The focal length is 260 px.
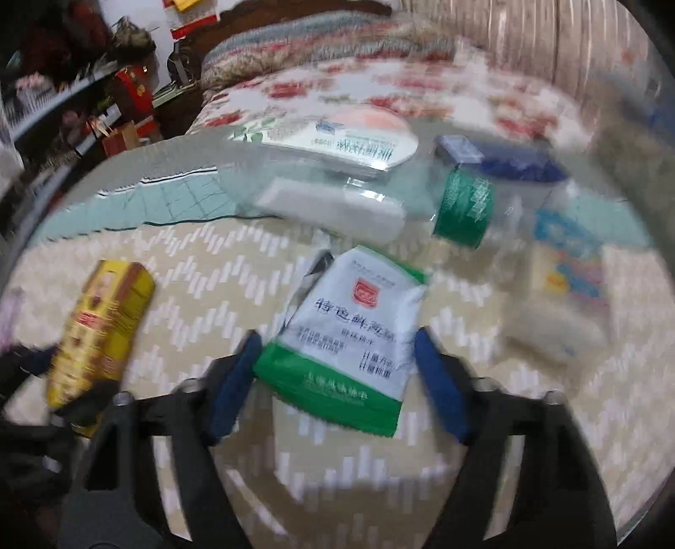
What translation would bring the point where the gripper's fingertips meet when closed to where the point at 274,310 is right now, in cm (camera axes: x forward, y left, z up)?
(1.0, 3.5, 1.5)

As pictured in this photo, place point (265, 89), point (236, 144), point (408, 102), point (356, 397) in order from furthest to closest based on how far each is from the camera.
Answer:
point (265, 89) > point (408, 102) > point (236, 144) > point (356, 397)

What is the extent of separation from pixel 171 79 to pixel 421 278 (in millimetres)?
2318

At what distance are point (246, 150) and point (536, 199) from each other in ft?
0.65

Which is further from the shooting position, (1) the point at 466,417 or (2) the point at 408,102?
(2) the point at 408,102

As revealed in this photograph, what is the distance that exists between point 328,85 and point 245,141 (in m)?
0.71

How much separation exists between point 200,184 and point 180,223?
5.9 cm

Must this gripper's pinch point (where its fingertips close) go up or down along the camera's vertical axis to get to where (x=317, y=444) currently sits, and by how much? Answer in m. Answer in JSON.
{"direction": "down", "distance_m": 0.041}

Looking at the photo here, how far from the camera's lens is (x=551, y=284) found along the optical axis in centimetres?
9.4

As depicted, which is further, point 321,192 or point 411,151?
point 321,192

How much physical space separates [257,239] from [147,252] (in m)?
0.10

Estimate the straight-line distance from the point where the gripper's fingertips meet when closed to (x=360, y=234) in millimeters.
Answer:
74

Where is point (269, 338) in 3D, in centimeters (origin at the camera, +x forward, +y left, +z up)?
(13.0, 3.5, -3.5)

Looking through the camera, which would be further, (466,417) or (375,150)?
(375,150)

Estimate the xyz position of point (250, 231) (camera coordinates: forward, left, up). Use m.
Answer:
(0.178, 0.062, 0.029)

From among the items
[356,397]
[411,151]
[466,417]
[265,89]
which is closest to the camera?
[466,417]

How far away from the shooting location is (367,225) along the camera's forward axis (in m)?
0.17

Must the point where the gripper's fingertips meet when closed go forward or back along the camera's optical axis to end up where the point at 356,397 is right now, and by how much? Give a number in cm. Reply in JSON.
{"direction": "back", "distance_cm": 3.1}

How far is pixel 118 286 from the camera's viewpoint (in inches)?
4.85

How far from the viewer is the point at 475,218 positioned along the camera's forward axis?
0.12m

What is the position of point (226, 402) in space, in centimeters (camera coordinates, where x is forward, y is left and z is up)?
(7.3, 3.7, -4.3)

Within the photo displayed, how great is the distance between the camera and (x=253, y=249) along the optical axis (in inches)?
6.58

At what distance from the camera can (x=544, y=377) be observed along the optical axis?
100 mm

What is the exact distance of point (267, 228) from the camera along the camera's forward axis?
179 millimetres

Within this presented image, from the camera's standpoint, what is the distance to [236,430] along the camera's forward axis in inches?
3.97

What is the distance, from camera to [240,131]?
0.492 feet

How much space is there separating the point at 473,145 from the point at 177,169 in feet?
1.03
